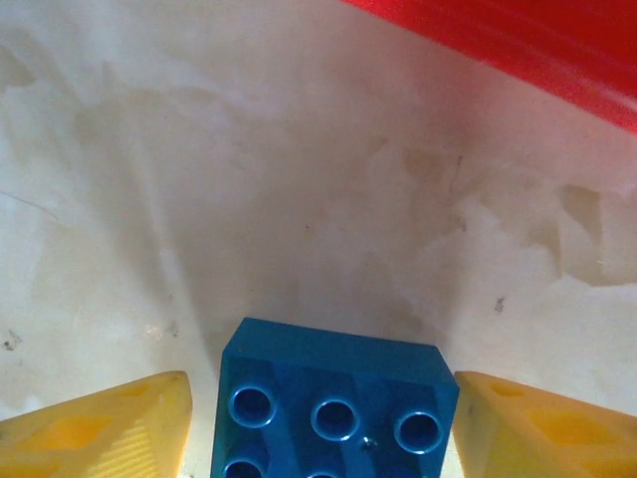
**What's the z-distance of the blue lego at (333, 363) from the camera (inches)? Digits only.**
3.2

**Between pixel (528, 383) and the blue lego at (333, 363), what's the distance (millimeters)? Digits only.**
52

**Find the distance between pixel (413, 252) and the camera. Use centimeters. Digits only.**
9.1

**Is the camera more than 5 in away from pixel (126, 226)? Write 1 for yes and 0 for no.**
0

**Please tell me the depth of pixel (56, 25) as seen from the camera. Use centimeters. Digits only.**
8.6

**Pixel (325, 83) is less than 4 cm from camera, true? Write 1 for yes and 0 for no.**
0

